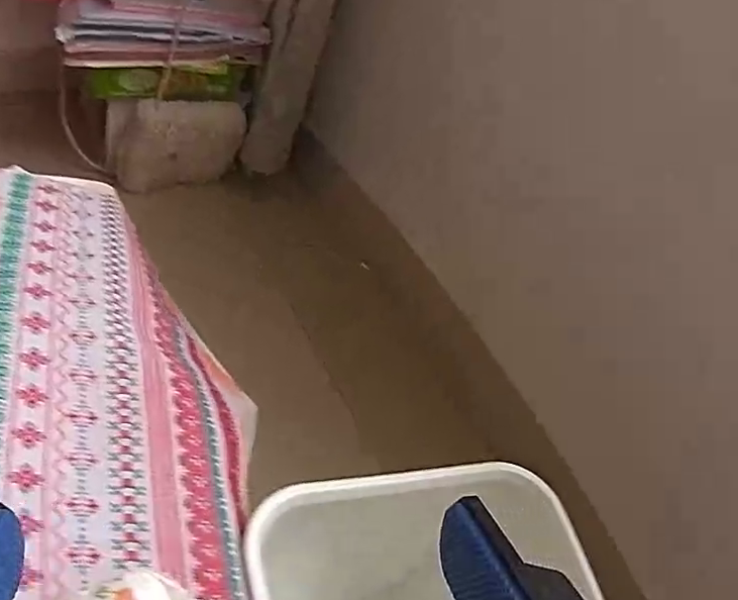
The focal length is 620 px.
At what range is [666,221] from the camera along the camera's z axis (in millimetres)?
590

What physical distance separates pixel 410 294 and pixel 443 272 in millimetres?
76

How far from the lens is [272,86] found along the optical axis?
959 millimetres

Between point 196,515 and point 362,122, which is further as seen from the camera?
point 362,122

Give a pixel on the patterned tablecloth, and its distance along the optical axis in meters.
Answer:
(65, 388), 0.345 meters

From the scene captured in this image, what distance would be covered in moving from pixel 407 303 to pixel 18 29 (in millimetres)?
940

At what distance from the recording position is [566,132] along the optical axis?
2.237 ft

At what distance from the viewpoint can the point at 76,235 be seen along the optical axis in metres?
0.455

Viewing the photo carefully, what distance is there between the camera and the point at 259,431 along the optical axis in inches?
27.68

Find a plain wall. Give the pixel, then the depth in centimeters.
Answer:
(701, 34), 51.9 centimeters

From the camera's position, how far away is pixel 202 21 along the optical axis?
0.864 m

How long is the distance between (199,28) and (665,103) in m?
0.664

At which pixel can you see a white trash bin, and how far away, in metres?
(549,494), 0.414 metres

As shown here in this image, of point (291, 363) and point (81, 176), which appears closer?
point (291, 363)

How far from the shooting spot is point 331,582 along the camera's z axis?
0.445 metres

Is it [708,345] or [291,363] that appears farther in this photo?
[291,363]

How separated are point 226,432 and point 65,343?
0.396 ft

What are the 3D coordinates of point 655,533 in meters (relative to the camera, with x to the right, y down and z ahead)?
(0.329, 0.243, 0.602)

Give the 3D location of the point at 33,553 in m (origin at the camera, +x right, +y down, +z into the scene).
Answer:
(-0.167, 0.129, 0.264)

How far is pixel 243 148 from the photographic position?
102.7 cm
